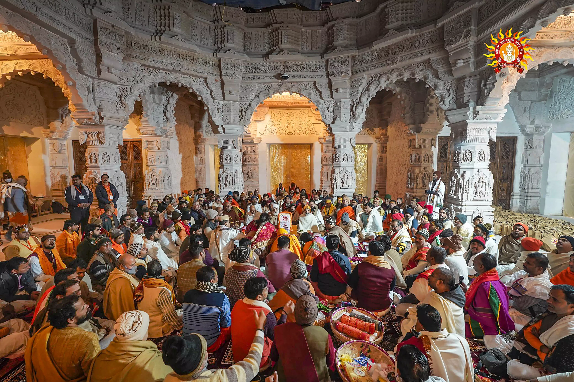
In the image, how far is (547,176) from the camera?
9023 millimetres

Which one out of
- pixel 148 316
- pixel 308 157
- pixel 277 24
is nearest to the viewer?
pixel 148 316

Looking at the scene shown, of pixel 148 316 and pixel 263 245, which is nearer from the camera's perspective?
pixel 148 316

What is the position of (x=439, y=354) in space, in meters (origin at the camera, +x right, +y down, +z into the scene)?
(1.03, 1.10, 1.86)

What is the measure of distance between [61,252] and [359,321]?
4553mm

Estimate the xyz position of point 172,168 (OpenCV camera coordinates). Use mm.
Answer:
(-4341, -837, 10461)

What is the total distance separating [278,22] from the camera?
8266mm

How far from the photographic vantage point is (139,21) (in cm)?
708

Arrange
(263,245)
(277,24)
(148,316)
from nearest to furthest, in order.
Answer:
(148,316)
(263,245)
(277,24)

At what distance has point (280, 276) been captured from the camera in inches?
142

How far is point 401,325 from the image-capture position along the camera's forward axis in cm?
272

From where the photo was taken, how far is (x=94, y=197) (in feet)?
22.1

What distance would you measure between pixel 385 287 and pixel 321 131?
10195 mm

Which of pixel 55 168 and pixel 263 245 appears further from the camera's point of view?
pixel 55 168

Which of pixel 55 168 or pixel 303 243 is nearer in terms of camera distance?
pixel 303 243

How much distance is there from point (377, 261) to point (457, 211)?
4556 mm

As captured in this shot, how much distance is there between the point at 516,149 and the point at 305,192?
7.62 metres

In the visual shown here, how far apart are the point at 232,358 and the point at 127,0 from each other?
327 inches

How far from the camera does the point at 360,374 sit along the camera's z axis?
220cm

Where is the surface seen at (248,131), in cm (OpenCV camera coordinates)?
(-170, -260, 1214)

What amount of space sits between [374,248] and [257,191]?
6886 mm

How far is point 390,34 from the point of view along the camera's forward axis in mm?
7148

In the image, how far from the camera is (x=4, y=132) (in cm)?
837
